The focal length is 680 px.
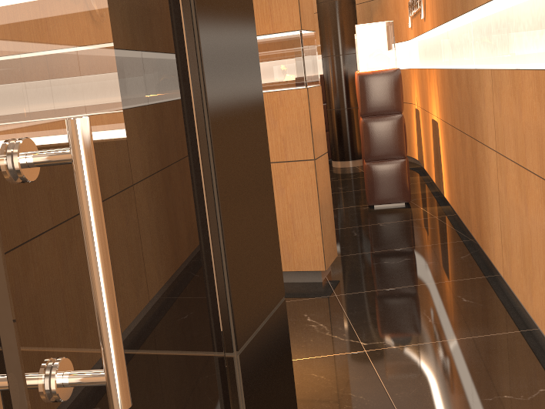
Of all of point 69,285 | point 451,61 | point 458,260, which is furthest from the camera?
point 451,61

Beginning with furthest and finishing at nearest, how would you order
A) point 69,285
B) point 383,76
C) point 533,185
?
point 383,76 > point 533,185 > point 69,285

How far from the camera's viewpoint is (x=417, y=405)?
3.17m

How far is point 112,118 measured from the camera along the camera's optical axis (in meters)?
0.98

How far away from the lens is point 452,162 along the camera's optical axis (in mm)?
6431

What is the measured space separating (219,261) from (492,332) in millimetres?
2784

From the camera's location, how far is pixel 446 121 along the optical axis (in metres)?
6.59

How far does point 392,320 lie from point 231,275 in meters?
2.85

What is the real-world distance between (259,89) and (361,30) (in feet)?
18.8

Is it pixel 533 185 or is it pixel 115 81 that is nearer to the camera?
pixel 115 81

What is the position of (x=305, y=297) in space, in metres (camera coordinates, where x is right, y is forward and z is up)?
(0.23, 4.84, -0.65)

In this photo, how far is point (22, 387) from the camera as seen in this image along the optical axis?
680 millimetres

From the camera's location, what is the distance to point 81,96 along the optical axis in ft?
2.86

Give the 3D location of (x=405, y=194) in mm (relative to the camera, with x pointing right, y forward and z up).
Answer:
(1450, 7489, 111)

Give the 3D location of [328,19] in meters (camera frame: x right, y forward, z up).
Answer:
(0.87, 10.53, 2.87)

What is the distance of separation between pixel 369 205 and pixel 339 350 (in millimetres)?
3843

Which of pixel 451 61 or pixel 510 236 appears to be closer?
pixel 510 236

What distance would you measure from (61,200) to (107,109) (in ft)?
0.70

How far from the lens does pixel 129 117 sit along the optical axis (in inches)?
41.4

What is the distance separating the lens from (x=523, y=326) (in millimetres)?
3940

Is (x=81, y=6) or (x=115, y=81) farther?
(x=115, y=81)

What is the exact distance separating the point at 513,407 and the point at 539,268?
30.5 inches

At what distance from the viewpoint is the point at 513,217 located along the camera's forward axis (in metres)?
4.01
